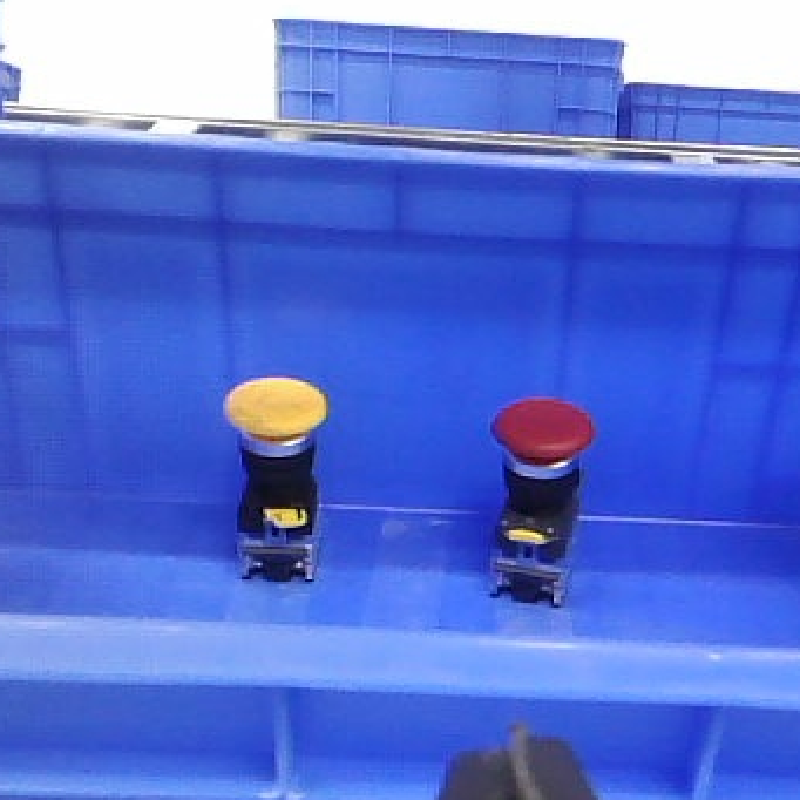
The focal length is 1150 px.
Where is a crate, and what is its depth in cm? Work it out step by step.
Pixel: (343, 73)
Opposite edges: (277, 68), (621, 89)
Size in pixels = sqrt((621 - 277)**2 + (89 - 68)**2) = 345 px
Real size ~ 41.9 cm
Distance = focal length * real size / size in pixels = 1150 * 41.9 / 345 = 139.7 cm
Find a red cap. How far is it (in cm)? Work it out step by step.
Pixel: (540, 428)
Opposite edges: (493, 430), (594, 430)
Size in pixels = 594 - 493 = 101 px
Real size ~ 3.8 cm
Distance = focal length * real size / size in pixels = 1150 * 3.8 / 101 = 43.3 cm
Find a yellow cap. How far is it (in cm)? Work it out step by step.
Pixel: (280, 409)
Opposite edges: (224, 409), (327, 409)
Size in pixels = 327 - 224 = 103 px
Real size ~ 3.8 cm
Distance = focal length * real size / size in pixels = 1150 * 3.8 / 103 = 42.4 cm
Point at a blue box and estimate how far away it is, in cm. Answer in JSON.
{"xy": [744, 123], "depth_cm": 160.5}
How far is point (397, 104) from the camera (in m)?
1.42
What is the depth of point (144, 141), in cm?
43.4
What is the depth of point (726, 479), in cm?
51.2
